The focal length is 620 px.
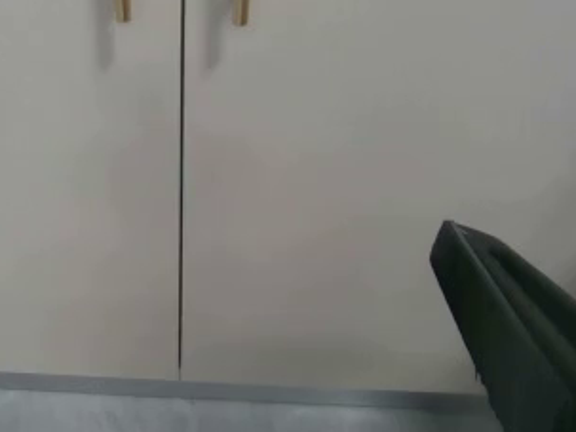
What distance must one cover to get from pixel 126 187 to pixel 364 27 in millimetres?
228

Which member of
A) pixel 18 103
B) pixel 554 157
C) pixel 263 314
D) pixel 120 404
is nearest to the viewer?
pixel 18 103

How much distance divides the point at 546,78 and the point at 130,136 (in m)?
0.320

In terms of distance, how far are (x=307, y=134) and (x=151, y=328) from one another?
27.5 cm

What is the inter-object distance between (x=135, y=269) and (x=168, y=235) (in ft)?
0.181

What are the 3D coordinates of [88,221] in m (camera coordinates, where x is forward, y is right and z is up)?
(0.543, -0.184, -0.004)

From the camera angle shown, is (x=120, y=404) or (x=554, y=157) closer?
(x=554, y=157)

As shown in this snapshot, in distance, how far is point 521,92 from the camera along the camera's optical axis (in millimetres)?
516

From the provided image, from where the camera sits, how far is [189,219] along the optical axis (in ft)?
1.820

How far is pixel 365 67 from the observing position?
0.485 metres

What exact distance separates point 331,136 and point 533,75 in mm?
151

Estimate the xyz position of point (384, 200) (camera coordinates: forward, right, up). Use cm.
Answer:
(56.6, 8.1, 1.2)

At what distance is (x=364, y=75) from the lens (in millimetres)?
489

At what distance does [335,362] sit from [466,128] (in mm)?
302

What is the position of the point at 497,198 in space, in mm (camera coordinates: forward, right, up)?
(579, 176, 13)

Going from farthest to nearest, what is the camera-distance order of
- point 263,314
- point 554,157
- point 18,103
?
1. point 263,314
2. point 554,157
3. point 18,103

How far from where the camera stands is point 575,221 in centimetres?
60.6

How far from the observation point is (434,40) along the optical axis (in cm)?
47.9

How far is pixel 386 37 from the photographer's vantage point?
1.552 ft

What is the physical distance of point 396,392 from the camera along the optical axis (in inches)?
32.10

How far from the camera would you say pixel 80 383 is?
751 mm

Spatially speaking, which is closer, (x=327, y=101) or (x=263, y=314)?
(x=327, y=101)

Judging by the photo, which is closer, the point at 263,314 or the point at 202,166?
the point at 202,166
